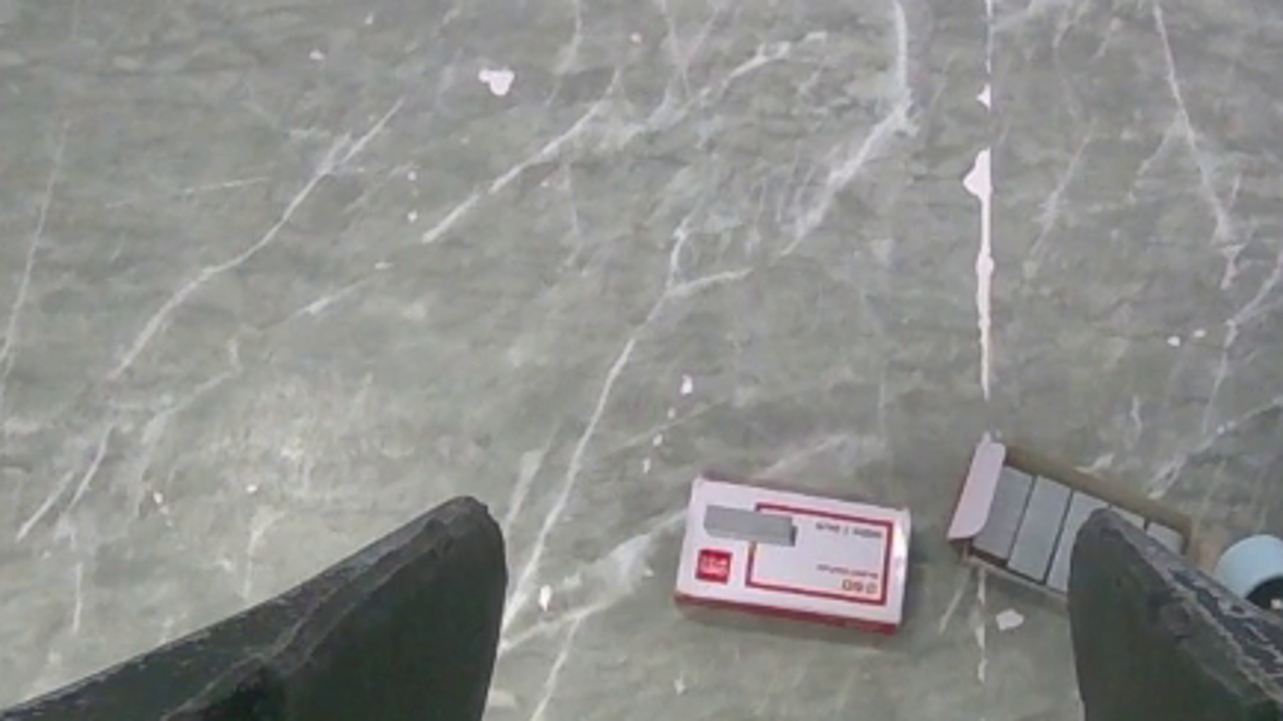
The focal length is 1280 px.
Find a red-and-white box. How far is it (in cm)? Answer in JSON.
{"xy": [793, 554], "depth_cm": 39.0}
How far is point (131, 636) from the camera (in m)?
0.368
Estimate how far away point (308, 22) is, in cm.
45.8
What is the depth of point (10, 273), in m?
0.406
